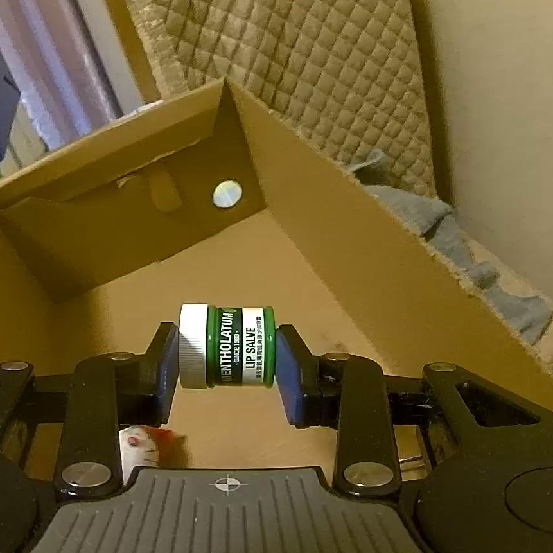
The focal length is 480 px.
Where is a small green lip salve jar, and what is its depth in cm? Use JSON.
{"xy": [226, 345], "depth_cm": 13.1}
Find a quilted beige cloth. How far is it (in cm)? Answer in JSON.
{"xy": [300, 12], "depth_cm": 63.4}
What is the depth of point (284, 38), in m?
0.64
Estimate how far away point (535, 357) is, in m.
0.12
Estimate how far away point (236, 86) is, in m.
0.33
